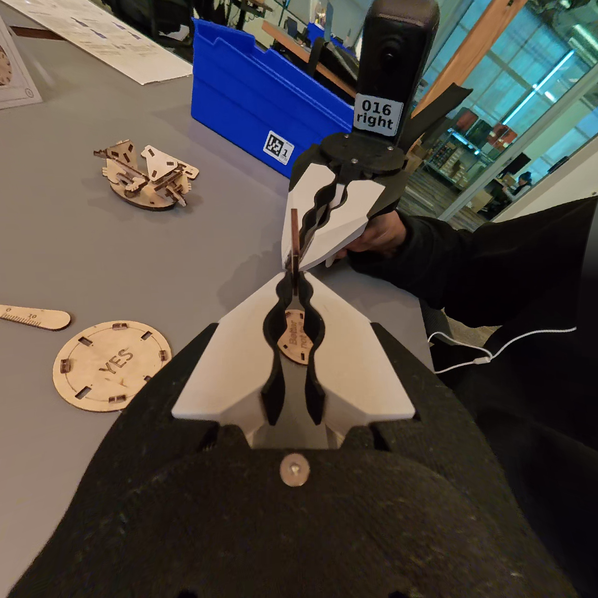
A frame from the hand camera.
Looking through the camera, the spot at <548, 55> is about 3944 mm away.
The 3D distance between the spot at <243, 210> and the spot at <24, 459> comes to 257 mm.
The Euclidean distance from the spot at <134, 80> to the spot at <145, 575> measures 518 mm.
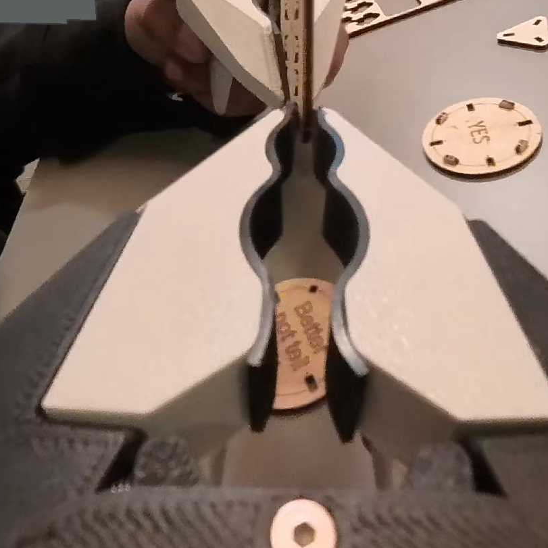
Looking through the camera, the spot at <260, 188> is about 100 mm away.
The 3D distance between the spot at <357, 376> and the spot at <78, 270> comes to 45 mm.
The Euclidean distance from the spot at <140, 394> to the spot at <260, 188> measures 44 mm.
